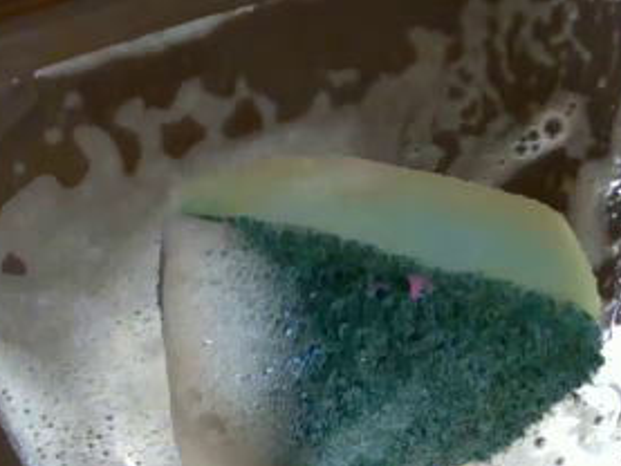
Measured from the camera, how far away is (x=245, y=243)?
0.087m

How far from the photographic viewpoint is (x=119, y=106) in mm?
218

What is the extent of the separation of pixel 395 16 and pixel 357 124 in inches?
1.36

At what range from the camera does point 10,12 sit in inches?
8.24

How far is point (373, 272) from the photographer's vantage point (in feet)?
0.278

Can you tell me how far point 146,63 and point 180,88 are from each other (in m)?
0.012

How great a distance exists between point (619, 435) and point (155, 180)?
202 millimetres

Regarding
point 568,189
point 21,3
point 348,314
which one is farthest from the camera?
point 568,189

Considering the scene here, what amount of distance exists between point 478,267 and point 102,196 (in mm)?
160

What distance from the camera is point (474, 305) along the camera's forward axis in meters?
0.085

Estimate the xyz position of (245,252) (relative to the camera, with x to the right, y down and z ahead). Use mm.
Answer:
(-8, 2, 87)

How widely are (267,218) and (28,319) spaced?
0.163 metres

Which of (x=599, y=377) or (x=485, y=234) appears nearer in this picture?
(x=485, y=234)

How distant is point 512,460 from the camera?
272 millimetres

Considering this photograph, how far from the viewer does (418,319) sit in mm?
85

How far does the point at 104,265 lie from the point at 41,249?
19mm

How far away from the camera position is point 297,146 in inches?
9.07

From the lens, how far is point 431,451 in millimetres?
91

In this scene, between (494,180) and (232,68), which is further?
(494,180)

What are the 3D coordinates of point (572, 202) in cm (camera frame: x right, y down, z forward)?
(9.2, -1.0, 25.3)

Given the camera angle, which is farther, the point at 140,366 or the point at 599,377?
the point at 599,377

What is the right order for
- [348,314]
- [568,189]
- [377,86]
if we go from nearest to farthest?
[348,314], [377,86], [568,189]

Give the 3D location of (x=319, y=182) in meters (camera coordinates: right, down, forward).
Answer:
(0.001, -0.006, 0.094)
